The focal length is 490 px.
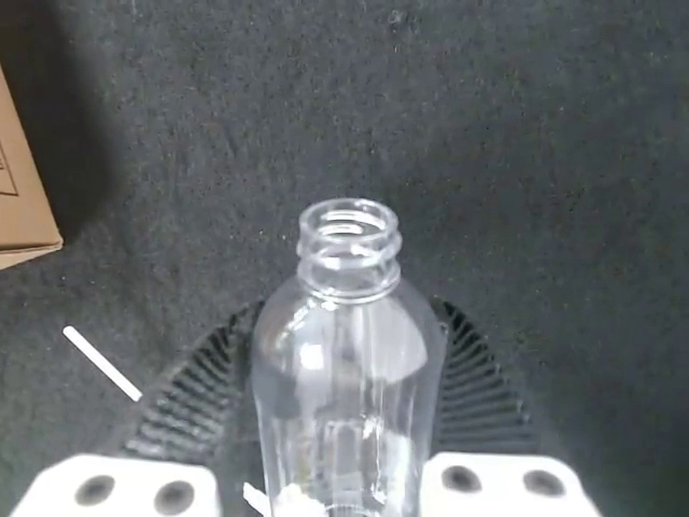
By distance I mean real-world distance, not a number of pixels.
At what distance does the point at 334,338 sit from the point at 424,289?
0.264 ft

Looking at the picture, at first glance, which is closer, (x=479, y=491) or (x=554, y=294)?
(x=479, y=491)

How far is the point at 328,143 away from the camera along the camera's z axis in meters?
0.178

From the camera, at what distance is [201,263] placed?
0.603 feet

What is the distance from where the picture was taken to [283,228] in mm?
181

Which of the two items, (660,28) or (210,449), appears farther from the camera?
(660,28)

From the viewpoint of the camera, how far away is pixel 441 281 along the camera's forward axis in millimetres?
177

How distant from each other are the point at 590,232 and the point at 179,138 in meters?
0.153

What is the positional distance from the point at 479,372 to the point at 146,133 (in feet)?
0.485

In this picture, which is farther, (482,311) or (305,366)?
(482,311)

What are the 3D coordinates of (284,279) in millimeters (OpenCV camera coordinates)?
(-20, 10, 182)

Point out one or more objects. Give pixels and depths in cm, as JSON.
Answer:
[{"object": "uncapped bottle", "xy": [347, 323], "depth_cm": 10.5}]

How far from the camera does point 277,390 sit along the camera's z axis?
0.107 m

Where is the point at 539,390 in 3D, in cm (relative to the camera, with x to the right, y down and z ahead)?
(7.2, 4.9, 17.7)

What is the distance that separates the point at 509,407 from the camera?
0.297ft

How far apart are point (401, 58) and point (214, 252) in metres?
0.098

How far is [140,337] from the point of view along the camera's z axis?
18.7 centimetres

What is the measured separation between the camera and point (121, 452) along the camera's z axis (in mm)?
83
